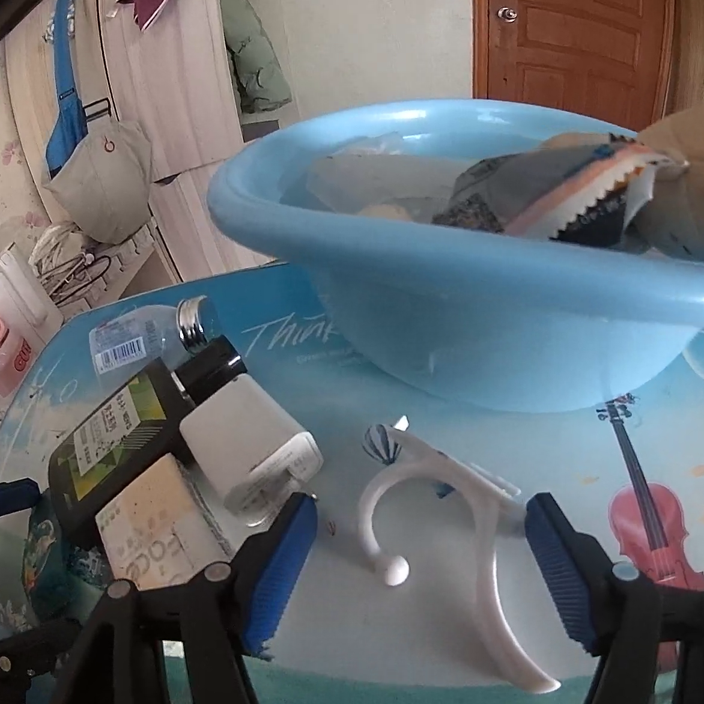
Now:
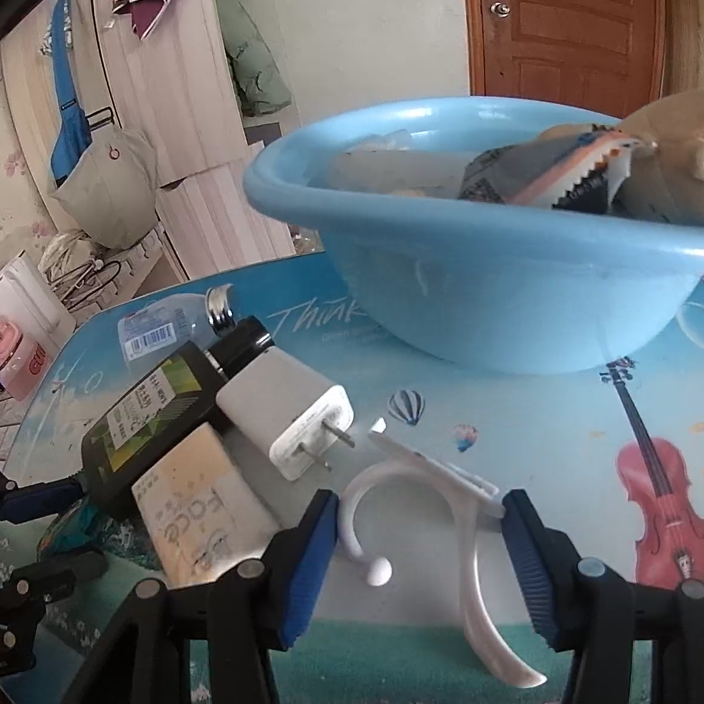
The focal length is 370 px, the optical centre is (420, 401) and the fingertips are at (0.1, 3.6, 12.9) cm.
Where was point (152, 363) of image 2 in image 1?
[120, 379]
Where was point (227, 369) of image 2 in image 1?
[194, 394]
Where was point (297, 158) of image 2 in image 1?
[273, 165]
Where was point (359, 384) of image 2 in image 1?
[333, 415]
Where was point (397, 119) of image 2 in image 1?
[390, 120]
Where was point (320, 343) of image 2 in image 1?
[295, 365]
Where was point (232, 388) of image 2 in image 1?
[196, 420]
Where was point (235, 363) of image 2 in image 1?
[202, 388]
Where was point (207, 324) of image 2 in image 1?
[177, 339]
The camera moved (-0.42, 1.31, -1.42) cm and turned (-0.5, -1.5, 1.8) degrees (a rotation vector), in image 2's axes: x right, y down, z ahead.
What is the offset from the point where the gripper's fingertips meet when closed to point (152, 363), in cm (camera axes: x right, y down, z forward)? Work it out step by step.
Same point in image 1: (120, 379)
Lens distortion: too large to triangulate
Depth ~ 17.3 cm
Right of the camera ~ -15.7 cm
Down from the camera ~ -2.2 cm
Offset = (right, down, depth) - fingertips = (-15.7, -2.2, 17.3) - (0.1, 3.6, 12.9) = (-15.8, -5.8, 4.4) cm
If I closed now, would that point be between the fingertips? no
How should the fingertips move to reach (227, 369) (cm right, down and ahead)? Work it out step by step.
Same point in image 1: (194, 394)
Lens distortion: too large to triangulate
Depth ~ 15.6 cm
Right of the camera ~ -9.0 cm
Down from the camera ~ -1.5 cm
Offset = (right, down, depth) - fingertips = (-9.0, -1.5, 15.6) - (0.1, 3.6, 12.9) = (-9.1, -5.1, 2.7) cm
If I closed now, would that point be between the fingertips? no
